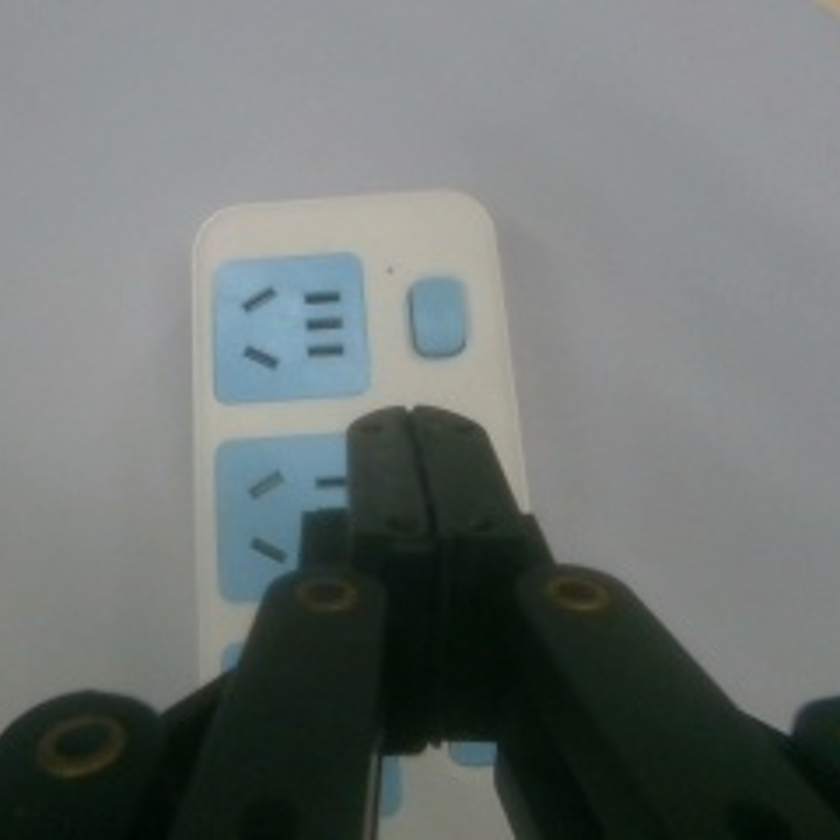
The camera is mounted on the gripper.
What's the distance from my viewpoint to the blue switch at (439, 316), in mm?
172mm
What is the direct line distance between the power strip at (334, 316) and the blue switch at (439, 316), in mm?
24mm
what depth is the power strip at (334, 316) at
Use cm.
17cm
